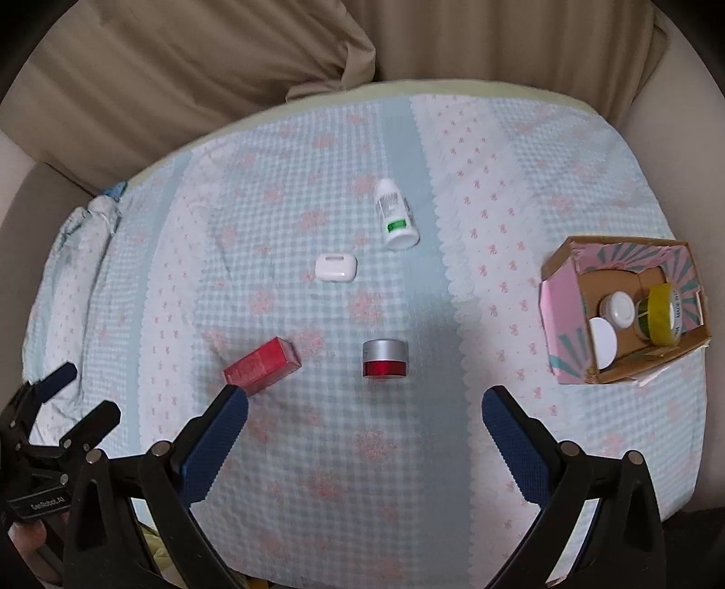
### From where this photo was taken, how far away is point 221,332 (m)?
The camera is 0.391 m from point 221,332.

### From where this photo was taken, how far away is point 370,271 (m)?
The camera is 0.377 m from point 370,271.

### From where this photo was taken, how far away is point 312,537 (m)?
The camera is 0.279 m from point 312,537.

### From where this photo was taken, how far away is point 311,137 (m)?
The camera is 0.480 m from point 311,137.

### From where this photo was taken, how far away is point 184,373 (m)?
The camera is 0.384 m from point 184,373.

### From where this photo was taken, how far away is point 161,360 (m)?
The camera is 0.401 m from point 161,360.

